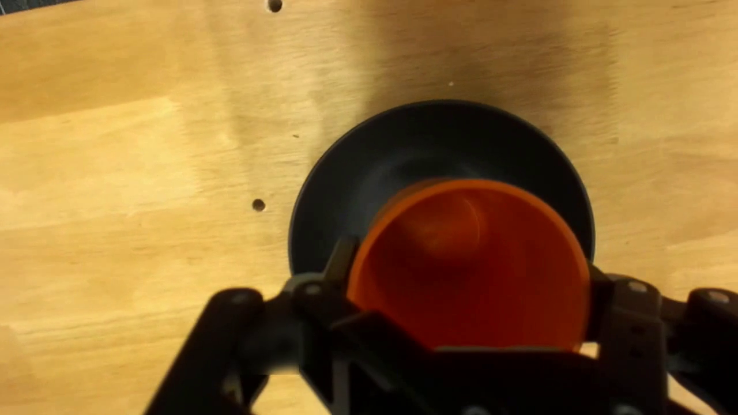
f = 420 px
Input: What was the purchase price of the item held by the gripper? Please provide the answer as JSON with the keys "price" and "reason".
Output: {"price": null, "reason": "The purchase price cannot be determined from the photograph."}
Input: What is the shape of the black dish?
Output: The black dish is round.
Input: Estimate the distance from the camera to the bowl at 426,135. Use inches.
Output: 9.9 inches
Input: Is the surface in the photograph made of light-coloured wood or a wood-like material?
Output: Yes, it is.
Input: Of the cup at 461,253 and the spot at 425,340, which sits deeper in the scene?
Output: the cup at 461,253
